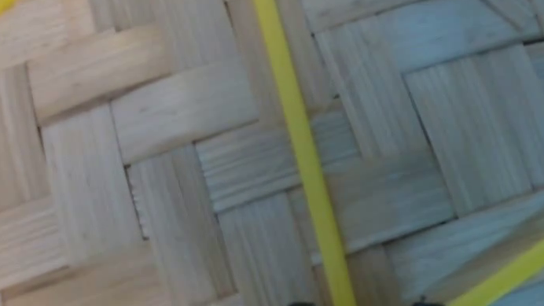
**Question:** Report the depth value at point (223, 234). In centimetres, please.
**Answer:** ~12.6 cm

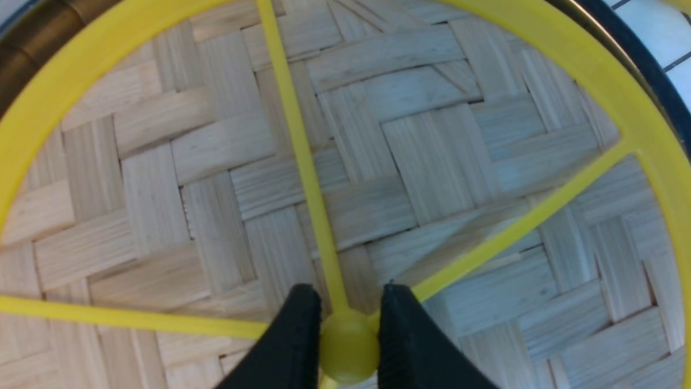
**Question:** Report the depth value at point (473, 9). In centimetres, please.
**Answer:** ~13.1 cm

